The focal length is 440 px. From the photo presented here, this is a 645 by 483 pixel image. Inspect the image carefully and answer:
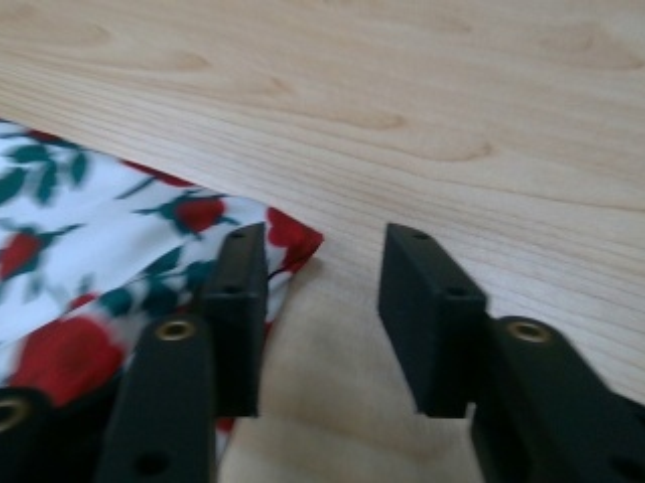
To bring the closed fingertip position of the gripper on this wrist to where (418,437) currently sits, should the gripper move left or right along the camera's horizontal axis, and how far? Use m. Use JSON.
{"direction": "right", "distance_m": 0.028}

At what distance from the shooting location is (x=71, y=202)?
0.141 metres

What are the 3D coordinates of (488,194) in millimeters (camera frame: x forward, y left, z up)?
(159, -58, 17)

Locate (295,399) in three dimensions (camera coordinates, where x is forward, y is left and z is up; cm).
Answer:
(12.8, 0.8, -4.6)

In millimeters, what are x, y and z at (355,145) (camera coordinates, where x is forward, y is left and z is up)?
(166, -12, 36)

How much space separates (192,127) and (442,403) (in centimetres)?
13.4

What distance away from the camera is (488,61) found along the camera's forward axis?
185 millimetres

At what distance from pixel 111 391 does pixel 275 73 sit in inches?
5.84

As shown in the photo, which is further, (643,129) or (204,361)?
(643,129)

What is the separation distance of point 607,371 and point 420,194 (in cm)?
7.7

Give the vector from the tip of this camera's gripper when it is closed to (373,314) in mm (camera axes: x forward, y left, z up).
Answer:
(27, -18, -17)

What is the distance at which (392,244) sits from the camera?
0.100m

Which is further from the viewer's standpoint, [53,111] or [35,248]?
[53,111]

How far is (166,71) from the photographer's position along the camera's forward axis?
178mm

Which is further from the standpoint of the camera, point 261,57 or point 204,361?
point 261,57

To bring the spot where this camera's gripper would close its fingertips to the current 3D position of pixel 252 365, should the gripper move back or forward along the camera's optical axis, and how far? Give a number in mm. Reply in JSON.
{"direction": "back", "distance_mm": 38}

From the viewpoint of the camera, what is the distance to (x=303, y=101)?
17.4 centimetres

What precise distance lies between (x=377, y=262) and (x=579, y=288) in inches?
2.50

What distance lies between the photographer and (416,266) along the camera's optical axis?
0.086 metres

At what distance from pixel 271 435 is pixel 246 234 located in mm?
64

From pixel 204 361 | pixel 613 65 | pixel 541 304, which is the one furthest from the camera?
pixel 613 65

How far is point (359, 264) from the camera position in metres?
0.146

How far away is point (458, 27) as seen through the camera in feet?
0.633

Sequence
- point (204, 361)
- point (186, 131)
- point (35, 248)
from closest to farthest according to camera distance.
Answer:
1. point (204, 361)
2. point (35, 248)
3. point (186, 131)

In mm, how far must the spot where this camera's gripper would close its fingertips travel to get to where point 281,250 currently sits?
13

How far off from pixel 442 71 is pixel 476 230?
0.235ft

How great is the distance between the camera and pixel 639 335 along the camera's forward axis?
0.462ft
